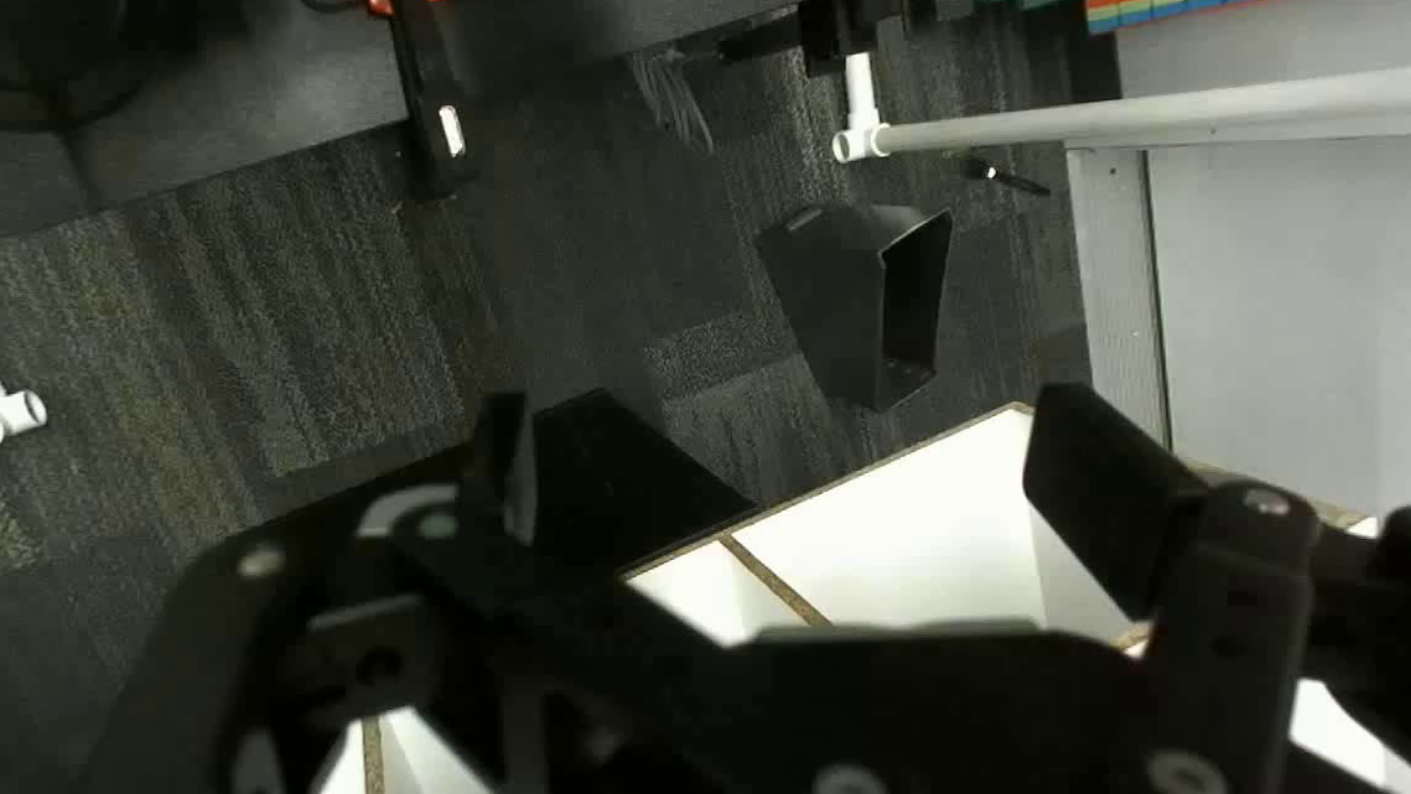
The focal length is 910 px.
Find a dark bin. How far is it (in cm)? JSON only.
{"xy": [851, 301], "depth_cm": 111.9}
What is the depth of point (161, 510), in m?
1.061
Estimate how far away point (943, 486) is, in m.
0.771
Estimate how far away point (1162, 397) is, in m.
1.497
